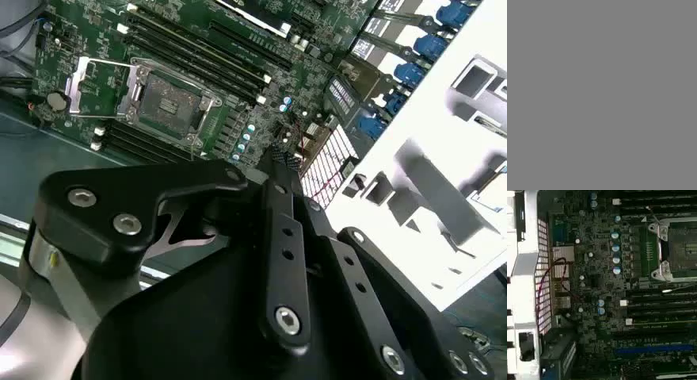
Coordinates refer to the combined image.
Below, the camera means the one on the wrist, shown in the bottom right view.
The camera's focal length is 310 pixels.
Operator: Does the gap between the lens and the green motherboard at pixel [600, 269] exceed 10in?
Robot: yes
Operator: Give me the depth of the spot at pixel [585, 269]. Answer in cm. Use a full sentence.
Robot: From where the picture was taken, the spot at pixel [585, 269] is about 36.2cm away.
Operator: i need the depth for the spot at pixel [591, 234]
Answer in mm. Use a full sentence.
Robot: From where the picture was taken, the spot at pixel [591, 234] is about 360mm away.
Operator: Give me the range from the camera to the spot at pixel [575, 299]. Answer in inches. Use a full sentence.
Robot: The spot at pixel [575, 299] appears at a camera distance of 14.2in.
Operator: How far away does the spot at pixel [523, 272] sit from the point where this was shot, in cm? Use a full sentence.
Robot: Measured from the camera, the spot at pixel [523, 272] is 21.6cm away.
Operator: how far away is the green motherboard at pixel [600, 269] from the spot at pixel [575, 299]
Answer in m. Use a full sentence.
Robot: The distance separating the spot at pixel [575, 299] and the green motherboard at pixel [600, 269] is roughly 0.045m.
